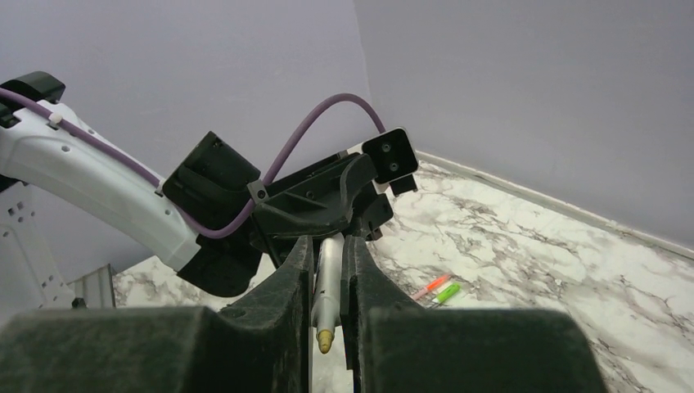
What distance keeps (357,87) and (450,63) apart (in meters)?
0.299

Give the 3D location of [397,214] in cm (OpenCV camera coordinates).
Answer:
(9.4, 3.1, 70.3)

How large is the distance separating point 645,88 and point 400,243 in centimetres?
41.4

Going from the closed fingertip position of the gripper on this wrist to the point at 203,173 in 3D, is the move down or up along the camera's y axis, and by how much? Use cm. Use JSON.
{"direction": "up", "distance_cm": 3.9}

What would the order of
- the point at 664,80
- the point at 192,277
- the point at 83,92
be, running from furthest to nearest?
the point at 83,92
the point at 664,80
the point at 192,277

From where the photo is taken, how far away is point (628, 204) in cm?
55.9

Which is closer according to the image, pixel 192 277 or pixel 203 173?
pixel 203 173

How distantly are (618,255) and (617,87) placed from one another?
24.3 centimetres

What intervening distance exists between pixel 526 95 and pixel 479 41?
129 mm

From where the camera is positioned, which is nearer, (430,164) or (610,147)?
(610,147)

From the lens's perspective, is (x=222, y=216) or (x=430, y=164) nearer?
(x=222, y=216)

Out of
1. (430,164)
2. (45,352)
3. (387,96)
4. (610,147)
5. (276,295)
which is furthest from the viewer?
(387,96)

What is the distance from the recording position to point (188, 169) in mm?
292

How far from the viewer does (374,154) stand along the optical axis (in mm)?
307

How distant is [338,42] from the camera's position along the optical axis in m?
0.872

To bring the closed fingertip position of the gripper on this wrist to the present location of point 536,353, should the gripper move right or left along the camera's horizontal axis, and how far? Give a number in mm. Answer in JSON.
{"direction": "right", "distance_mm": 24}

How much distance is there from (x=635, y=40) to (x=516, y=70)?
17.3 cm

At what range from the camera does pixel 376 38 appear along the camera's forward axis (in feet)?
2.816

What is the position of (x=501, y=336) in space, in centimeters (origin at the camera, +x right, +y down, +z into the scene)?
(1.4, 1.3, 3.2)

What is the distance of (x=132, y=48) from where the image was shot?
635mm

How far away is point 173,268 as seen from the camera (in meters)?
0.332

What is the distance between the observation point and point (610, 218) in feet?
1.942

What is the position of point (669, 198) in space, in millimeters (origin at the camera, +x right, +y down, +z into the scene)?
(464, -1, 508)

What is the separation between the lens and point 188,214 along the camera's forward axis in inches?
12.15

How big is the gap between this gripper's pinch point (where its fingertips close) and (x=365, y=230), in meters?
0.096

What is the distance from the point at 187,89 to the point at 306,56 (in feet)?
0.926

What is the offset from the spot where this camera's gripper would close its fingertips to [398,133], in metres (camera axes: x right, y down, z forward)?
(0.049, -0.073, 0.151)
